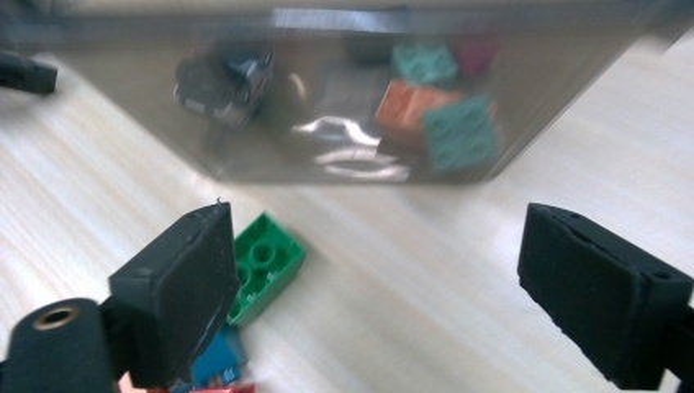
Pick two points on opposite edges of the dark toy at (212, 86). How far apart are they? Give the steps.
Physical span ≈ 3.0 cm
Edges: (178, 84), (264, 89)
Apparent span = sqrt((264 - 178)^2 + (89 - 84)^2) = 86 px
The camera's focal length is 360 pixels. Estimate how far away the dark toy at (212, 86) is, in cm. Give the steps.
Depth = focal length * physical span / apparent span = 360 * 3.0 / 86 = 12.6 cm
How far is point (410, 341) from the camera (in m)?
0.177
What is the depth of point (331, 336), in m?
0.181
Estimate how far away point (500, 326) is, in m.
0.178
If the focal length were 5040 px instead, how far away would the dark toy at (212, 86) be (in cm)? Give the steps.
Depth = focal length * physical span / apparent span = 5040 * 3.0 / 86 = 175.8 cm
